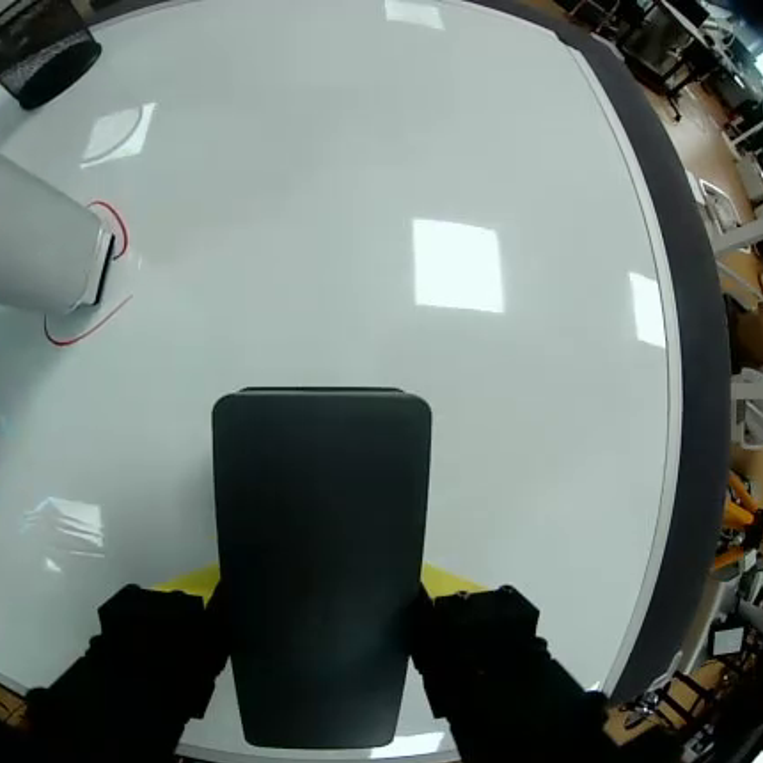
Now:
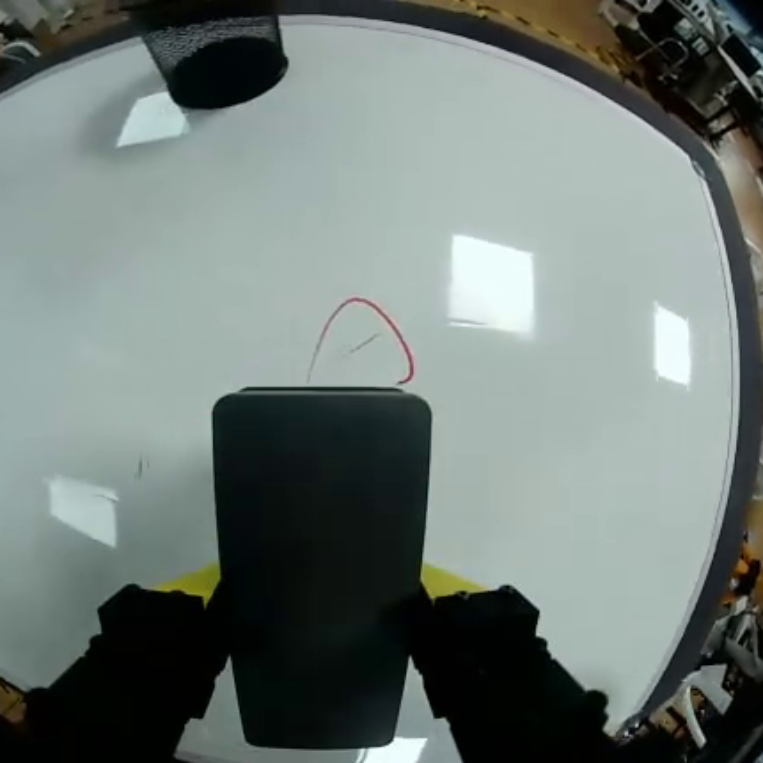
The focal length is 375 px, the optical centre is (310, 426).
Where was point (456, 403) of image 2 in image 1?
[166, 261]
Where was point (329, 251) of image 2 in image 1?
[79, 176]
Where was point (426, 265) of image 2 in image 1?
[151, 157]
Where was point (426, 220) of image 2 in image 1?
[159, 125]
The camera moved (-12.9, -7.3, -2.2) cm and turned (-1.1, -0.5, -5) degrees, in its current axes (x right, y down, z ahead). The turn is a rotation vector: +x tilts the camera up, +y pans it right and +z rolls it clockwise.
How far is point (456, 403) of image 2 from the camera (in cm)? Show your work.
Match in image 1: (166, 261)
Lens distortion: too large to triangulate
Depth by eye ≈ 17.2 cm
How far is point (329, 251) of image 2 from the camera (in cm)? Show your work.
Match in image 1: (79, 176)
Lens distortion: too large to triangulate
Depth by eye ≈ 16.9 cm
